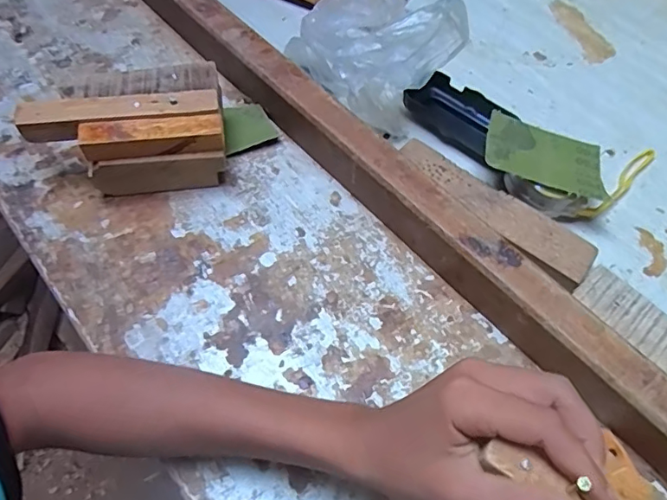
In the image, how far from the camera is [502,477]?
216mm

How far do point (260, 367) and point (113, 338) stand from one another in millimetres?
106

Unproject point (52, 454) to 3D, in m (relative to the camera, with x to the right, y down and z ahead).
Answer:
(-0.563, 0.410, 1.037)

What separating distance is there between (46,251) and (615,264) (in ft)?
1.50

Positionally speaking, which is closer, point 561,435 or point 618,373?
point 561,435

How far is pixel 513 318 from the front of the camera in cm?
34.7

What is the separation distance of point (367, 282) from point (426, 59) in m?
0.20

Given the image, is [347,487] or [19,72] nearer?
[347,487]

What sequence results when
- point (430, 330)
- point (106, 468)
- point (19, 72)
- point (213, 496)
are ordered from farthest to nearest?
1. point (106, 468)
2. point (19, 72)
3. point (430, 330)
4. point (213, 496)

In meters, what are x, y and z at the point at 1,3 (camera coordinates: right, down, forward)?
(-0.363, -0.269, 0.567)

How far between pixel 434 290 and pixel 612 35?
0.42 meters

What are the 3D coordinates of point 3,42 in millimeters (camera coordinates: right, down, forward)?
(-341, -214, 536)

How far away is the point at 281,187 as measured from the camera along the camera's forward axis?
0.44 metres

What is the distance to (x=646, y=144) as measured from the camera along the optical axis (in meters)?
0.49

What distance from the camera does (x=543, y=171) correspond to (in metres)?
0.42

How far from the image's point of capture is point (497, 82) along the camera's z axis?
529 millimetres

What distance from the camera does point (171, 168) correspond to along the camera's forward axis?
414 mm

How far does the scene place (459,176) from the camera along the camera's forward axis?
427 mm

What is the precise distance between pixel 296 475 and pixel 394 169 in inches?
9.01

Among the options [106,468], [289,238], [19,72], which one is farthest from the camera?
[106,468]

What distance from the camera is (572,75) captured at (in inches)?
21.42

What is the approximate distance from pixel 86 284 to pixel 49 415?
0.12 m

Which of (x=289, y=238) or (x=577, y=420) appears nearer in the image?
(x=577, y=420)
